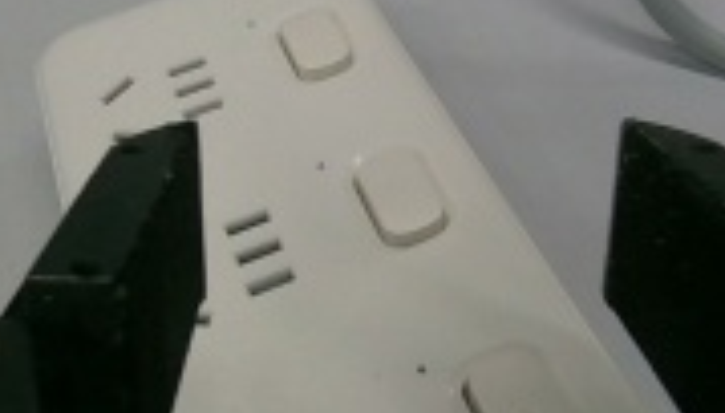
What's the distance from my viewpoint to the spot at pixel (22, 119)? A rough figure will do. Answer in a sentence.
The spot at pixel (22, 119) has a depth from the camera of 21 centimeters.
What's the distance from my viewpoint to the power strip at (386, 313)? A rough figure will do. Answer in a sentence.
The power strip at (386, 313) has a depth from the camera of 13 centimeters.
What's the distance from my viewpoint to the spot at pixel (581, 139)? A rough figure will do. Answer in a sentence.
The spot at pixel (581, 139) has a depth from the camera of 19 centimeters.
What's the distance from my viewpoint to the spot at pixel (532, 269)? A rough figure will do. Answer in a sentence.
The spot at pixel (532, 269) has a depth from the camera of 14 centimeters.
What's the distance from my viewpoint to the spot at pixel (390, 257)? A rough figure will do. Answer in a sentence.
The spot at pixel (390, 257) has a depth from the camera of 14 centimeters.
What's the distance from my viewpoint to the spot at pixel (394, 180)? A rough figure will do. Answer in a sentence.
The spot at pixel (394, 180) has a depth from the camera of 15 centimeters.
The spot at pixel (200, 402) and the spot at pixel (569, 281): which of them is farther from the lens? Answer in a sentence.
Of the spot at pixel (200, 402) and the spot at pixel (569, 281), the camera is farther from the spot at pixel (569, 281).
